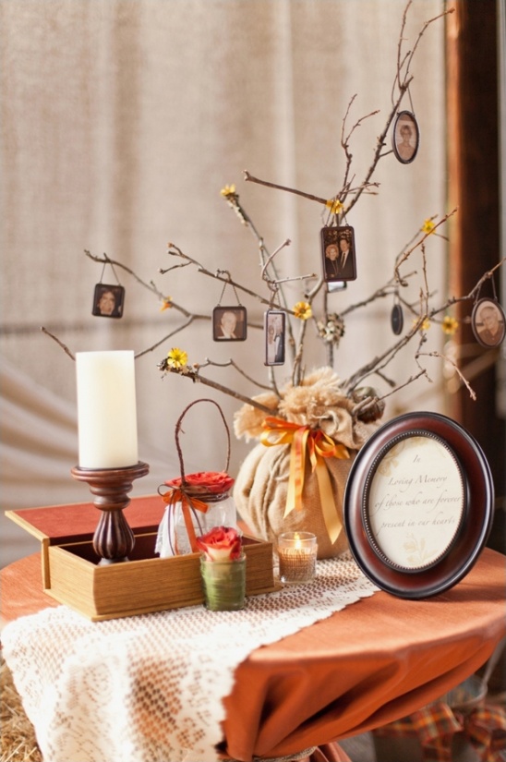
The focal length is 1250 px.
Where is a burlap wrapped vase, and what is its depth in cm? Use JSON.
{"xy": [300, 462], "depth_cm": 174.7}
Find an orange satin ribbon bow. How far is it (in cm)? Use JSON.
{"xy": [298, 465], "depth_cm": 174.8}
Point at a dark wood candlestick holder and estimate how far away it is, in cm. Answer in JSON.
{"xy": [112, 508], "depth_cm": 162.5}
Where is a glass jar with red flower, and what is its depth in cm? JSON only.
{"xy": [195, 502], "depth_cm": 163.1}
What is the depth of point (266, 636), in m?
1.469
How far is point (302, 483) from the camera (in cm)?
174.6
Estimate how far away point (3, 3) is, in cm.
229.1
